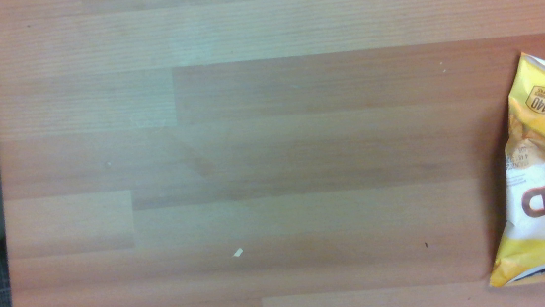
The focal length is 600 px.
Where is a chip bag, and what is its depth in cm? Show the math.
Position in the image: (521, 174)
Edge pixels: (517, 66), (517, 284)
Apparent span = 284 − 66 = 218 px
Physical span ≈ 15.5 cm
Depth = focal length × physical span ÷ apparent span = 600 × 15.5 ÷ 218 = 42.7 cm
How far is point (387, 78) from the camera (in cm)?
43.6
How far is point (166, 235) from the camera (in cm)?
43.5
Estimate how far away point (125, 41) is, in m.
0.44
